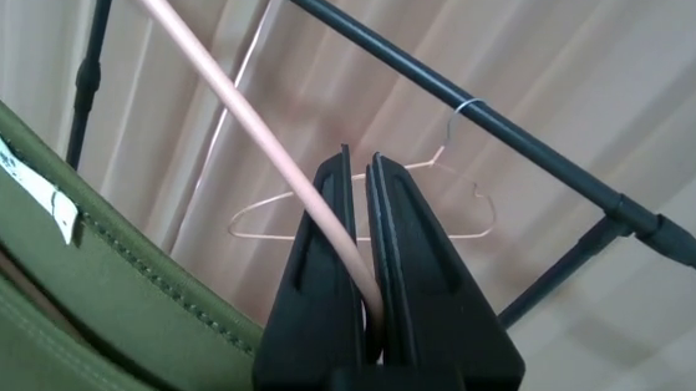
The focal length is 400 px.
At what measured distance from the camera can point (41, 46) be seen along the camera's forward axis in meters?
0.789

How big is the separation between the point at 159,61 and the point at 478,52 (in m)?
0.550

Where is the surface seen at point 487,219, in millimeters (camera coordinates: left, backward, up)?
(-244, -716, -43)

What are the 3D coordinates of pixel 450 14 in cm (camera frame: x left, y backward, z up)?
(-14.5, -56.9, 25.6)

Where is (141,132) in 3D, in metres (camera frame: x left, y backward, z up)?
(0.426, -0.811, 0.130)

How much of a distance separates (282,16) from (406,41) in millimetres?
206

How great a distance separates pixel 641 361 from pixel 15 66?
1.415 m

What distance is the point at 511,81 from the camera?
595mm

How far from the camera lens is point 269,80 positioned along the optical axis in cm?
70.1

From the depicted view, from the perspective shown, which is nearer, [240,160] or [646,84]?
[646,84]

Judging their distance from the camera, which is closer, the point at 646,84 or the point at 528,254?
the point at 646,84

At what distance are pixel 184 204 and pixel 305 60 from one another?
0.448m

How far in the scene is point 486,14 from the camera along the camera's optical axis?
1.828 ft

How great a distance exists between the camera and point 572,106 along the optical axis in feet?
1.924

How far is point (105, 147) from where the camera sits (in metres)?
0.865

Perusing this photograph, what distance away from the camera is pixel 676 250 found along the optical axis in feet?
1.198

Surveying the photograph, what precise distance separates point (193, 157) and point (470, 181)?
0.545m

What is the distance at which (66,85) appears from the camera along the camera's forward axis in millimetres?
826

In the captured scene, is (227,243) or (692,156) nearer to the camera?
(692,156)

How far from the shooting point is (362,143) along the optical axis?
2.327ft

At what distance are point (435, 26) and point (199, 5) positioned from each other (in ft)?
1.277
